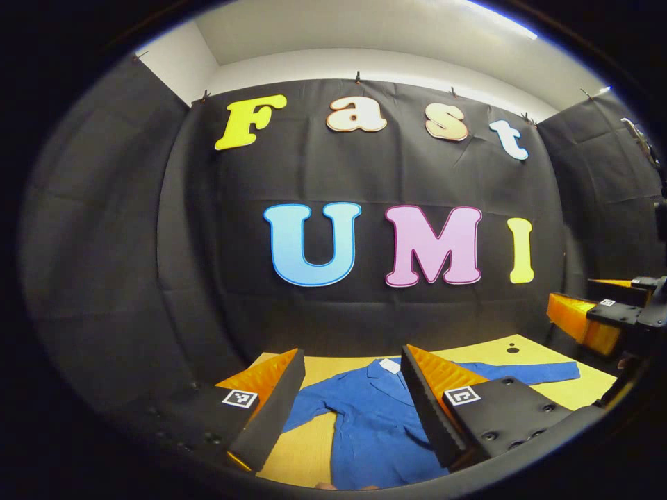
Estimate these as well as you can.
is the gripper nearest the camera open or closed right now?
it's open
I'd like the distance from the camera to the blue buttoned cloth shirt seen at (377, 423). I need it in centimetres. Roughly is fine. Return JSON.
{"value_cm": 36}
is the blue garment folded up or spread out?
it's spread out with its sleeves stretched to the sides.
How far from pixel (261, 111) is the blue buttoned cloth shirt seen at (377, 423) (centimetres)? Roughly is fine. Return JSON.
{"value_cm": 124}
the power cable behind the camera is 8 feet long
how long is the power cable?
the power cable is 8 feet long.
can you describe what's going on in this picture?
a gripper with black and orange fingers is reaching over a light wooden table with a blue long-sleeved garment on it. behind the table, black cloth is hung up with big colorful letters spelling "fast umi". part of another gripper with orange fingers shows at the right side.
